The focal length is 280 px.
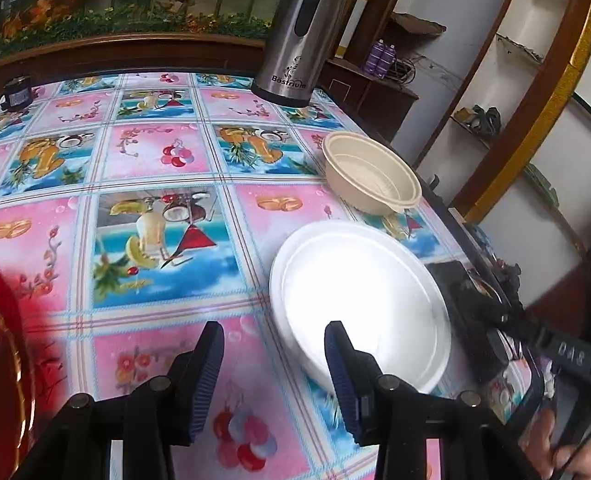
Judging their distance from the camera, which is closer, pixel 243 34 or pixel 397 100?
pixel 243 34

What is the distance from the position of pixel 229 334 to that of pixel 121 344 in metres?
0.081

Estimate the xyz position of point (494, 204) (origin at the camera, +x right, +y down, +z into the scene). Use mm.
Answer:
(977, -184, 1135)

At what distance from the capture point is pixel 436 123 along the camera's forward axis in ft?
4.649

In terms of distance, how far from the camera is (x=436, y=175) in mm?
1396

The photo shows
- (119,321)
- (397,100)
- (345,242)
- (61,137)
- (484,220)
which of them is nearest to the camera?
(119,321)

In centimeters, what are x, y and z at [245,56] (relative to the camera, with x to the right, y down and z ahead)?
(-21.2, -85.1, 109.5)

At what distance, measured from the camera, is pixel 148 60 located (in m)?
0.906

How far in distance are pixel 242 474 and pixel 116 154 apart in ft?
1.141

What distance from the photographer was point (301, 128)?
469mm

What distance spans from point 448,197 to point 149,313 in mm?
1532

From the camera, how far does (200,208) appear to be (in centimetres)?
26.7

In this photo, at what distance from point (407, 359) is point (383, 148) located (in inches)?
12.27

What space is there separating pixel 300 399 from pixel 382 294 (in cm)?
11.6

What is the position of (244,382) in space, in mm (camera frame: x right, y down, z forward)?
(-34, 98, 175)

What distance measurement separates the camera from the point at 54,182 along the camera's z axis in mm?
223

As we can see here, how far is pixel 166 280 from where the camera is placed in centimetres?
20.5

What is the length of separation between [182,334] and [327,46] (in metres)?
0.545

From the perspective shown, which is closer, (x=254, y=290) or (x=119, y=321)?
(x=119, y=321)

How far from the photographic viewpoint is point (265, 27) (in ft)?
3.556

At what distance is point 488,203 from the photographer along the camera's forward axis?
1138mm

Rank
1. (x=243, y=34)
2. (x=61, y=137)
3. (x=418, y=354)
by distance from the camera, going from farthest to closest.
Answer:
(x=243, y=34) > (x=61, y=137) > (x=418, y=354)

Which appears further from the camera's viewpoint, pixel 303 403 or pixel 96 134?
pixel 96 134
